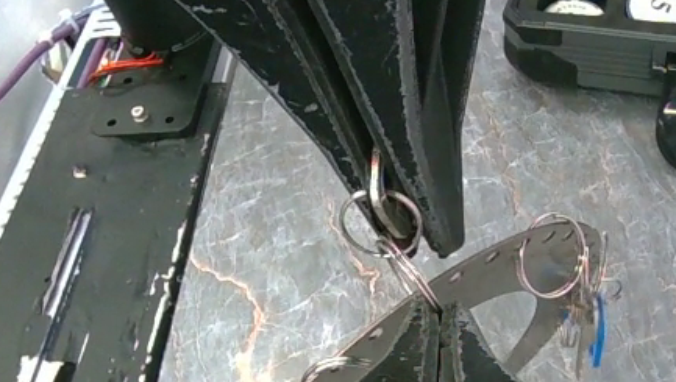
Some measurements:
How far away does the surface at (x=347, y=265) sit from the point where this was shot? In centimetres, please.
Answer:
I'd estimate 38.2 cm.
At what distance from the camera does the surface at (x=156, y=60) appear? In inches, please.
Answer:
Its depth is about 19.8 in.
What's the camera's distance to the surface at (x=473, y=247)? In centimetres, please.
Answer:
Depth: 37.0 cm.
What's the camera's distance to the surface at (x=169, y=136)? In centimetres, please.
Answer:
Roughly 46.7 cm.
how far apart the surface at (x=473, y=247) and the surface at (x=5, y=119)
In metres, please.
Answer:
I'd say 0.348 m.
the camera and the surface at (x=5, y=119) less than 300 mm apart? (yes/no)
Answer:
no
